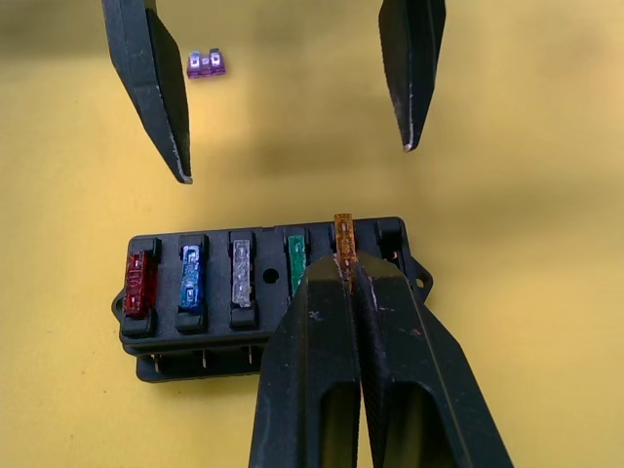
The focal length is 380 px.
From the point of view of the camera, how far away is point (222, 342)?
0.11 m

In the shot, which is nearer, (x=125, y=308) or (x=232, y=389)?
(x=125, y=308)

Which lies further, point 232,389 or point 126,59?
point 232,389

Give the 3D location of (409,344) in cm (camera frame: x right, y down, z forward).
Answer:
(1.7, 1.9, 6.4)

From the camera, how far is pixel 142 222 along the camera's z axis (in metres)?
0.15

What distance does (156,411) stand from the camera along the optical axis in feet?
0.40

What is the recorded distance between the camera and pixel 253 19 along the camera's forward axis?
198mm

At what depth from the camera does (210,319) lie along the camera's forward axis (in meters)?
0.11

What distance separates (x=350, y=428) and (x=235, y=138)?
0.441 feet

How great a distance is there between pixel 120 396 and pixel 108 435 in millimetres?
11

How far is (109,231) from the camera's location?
147 millimetres

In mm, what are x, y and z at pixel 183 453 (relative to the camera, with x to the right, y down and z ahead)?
(-40, 70, 118)

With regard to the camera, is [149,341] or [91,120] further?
[91,120]

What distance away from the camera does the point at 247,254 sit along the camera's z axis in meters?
0.12

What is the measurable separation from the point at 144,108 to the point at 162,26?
0.03 m

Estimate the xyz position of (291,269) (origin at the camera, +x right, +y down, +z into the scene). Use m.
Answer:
(-0.006, 0.012, 0.115)

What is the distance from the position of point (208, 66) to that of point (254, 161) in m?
0.06

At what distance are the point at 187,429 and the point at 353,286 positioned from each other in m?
0.08

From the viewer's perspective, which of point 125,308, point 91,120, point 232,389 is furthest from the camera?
point 91,120

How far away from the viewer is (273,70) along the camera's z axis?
0.18 m

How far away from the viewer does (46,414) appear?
0.397 feet

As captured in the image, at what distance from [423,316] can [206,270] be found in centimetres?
7.0

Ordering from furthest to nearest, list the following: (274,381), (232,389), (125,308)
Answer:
(232,389) → (125,308) → (274,381)
